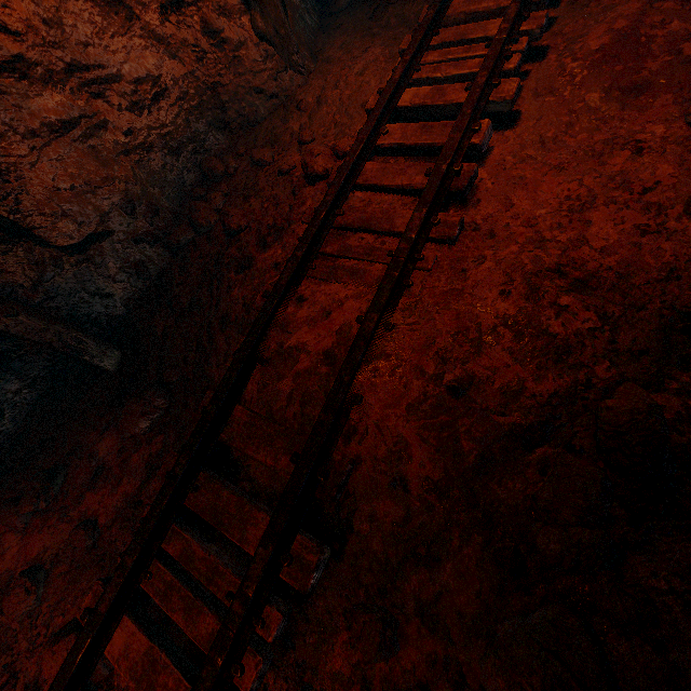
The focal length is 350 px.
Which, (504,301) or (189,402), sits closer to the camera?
(504,301)

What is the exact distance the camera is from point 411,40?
2.95m

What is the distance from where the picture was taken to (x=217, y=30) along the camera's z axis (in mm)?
3352

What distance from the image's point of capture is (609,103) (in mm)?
2361

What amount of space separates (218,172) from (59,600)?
378cm

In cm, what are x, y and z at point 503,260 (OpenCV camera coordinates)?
(91, -49, 199)

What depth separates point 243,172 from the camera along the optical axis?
3.61 m

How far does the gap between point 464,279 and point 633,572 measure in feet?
4.82

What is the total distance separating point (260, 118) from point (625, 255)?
3.85 m

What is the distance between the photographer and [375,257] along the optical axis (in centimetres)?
222

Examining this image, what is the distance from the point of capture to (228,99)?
3756mm

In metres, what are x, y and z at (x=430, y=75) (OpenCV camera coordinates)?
(0.69, -2.20, 2.81)

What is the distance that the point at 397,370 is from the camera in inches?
72.2

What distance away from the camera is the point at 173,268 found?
3342mm

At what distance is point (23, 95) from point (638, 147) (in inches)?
167

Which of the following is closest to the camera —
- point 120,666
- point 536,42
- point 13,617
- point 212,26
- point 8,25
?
point 120,666

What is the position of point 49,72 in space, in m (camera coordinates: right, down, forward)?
(-2.28, -2.09, 2.65)

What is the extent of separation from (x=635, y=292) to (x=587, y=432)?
78cm

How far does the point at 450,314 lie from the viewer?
74.2 inches

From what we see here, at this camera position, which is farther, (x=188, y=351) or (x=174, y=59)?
(x=174, y=59)

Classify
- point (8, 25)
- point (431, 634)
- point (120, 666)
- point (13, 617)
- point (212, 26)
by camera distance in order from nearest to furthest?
1. point (431, 634)
2. point (120, 666)
3. point (13, 617)
4. point (8, 25)
5. point (212, 26)

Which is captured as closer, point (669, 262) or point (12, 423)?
point (669, 262)

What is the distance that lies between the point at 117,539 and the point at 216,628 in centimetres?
112
